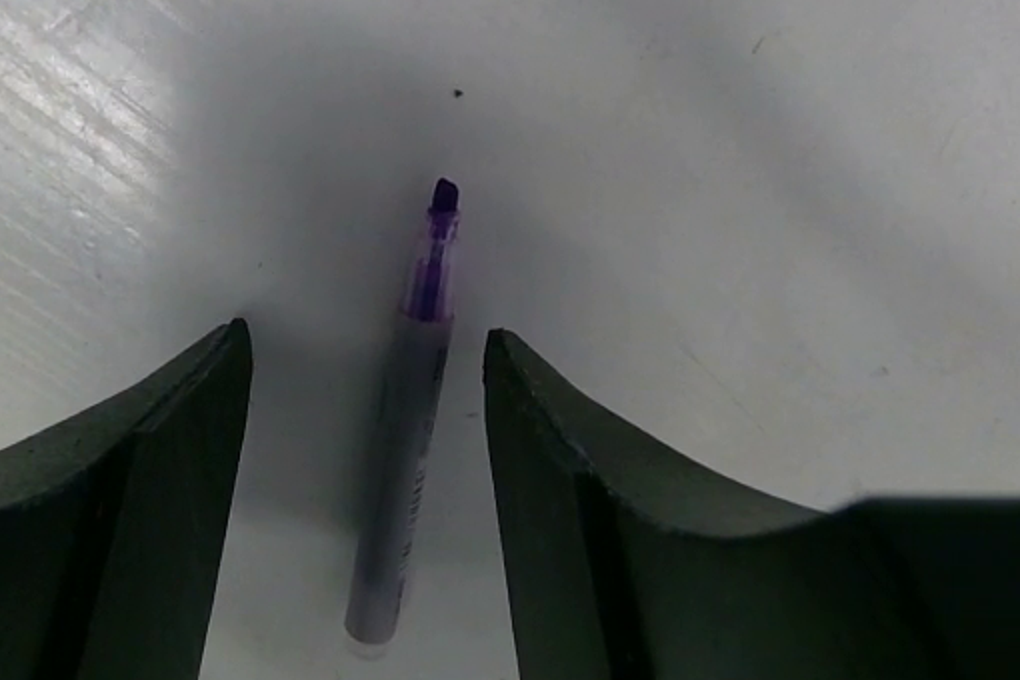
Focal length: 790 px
From the image, the width of the grey-purple pen is estimated at 11 mm.
